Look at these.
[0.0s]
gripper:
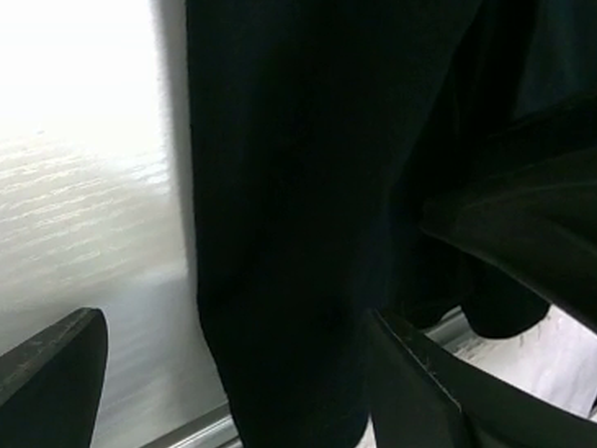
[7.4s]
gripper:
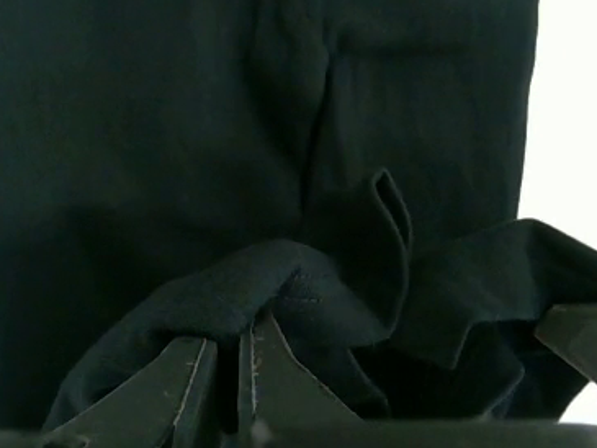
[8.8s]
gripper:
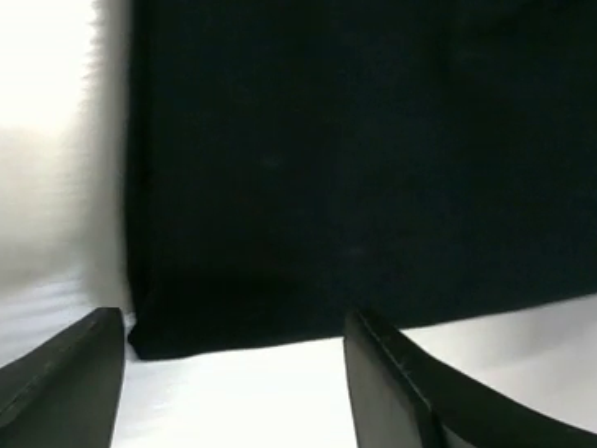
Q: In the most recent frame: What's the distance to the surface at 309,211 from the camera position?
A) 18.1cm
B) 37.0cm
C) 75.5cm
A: A)
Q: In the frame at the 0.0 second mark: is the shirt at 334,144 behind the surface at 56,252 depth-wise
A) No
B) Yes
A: B)
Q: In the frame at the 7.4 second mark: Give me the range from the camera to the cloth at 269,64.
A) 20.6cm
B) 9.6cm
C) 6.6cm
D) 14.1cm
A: A)
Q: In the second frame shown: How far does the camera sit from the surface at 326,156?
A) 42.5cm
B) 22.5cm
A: B)
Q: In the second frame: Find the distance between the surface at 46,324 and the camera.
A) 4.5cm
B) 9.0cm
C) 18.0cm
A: C)
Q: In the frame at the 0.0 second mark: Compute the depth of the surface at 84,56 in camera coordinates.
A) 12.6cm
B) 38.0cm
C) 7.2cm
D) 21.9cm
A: A)
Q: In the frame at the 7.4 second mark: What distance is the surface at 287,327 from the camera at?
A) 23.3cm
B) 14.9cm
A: B)
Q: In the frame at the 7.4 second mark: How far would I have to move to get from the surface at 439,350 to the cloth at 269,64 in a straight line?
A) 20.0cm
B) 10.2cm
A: B)
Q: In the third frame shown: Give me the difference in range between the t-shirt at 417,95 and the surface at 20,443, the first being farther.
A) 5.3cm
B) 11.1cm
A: B)
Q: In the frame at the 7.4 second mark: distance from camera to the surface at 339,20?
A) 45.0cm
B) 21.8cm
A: B)
